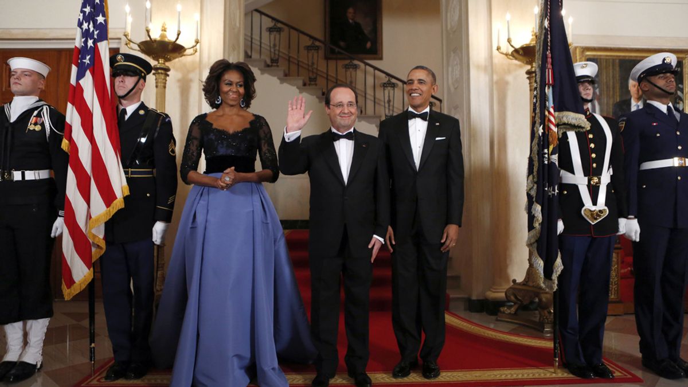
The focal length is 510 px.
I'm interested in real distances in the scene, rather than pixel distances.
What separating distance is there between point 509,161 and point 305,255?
7.55 feet

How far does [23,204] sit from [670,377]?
4148 millimetres

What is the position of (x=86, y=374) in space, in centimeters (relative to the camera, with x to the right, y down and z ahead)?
(-164, 116, 324)

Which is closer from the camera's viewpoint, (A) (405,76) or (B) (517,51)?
(B) (517,51)

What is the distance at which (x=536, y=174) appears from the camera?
10.4ft

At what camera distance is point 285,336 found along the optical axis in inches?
126

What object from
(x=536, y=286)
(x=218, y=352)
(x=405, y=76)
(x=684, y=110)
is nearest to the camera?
(x=218, y=352)

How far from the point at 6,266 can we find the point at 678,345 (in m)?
4.29

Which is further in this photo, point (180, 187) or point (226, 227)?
point (180, 187)

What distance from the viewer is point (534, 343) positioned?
3859 millimetres

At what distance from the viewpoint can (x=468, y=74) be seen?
4.93m

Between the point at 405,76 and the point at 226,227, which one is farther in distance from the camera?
the point at 405,76

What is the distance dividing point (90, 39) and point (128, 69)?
37cm

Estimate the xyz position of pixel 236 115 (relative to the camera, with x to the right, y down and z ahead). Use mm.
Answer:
(-637, -462, 3004)

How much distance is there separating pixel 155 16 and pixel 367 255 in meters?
3.12

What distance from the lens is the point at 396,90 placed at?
9367 millimetres

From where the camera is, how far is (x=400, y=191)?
313 centimetres

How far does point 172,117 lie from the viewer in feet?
15.1

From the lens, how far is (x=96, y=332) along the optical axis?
421 cm

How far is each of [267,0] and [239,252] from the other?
5673mm

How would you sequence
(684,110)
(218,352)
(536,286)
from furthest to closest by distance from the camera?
(684,110), (536,286), (218,352)

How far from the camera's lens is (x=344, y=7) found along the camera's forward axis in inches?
366

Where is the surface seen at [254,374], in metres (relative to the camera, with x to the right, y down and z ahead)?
(-0.54, 1.09, 3.06)
